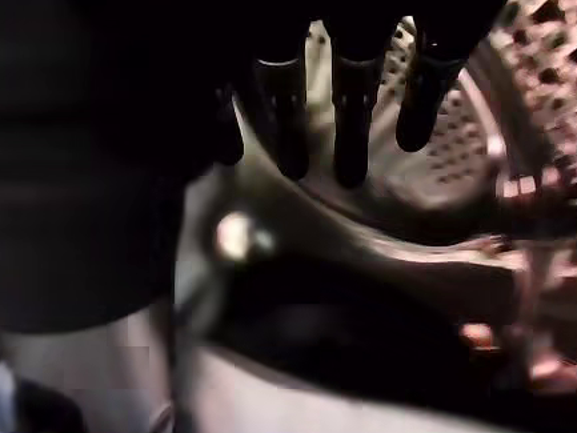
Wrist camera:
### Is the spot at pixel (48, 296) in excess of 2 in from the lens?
Yes.

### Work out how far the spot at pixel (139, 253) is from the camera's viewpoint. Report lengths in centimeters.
Looks like 9.1 cm.

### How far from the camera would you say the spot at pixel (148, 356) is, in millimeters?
About 92 mm.

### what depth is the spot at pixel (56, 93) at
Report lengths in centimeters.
Estimated at 6.7 cm.

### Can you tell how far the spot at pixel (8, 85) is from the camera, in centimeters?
It's roughly 6.5 cm from the lens.

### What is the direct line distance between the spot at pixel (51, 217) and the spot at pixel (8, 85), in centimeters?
Around 2.4 cm, point to point.

